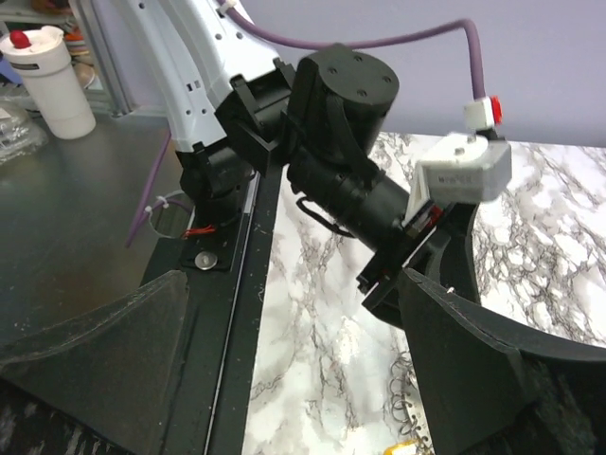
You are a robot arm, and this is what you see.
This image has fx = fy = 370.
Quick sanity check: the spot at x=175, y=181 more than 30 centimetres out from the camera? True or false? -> True.
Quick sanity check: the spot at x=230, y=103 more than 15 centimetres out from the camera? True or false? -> True.
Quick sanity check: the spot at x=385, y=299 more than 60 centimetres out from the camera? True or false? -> False.
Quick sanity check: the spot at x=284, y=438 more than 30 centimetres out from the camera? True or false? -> True.
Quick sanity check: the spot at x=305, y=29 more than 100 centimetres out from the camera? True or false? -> False.
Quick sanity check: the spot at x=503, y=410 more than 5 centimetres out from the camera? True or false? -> True.
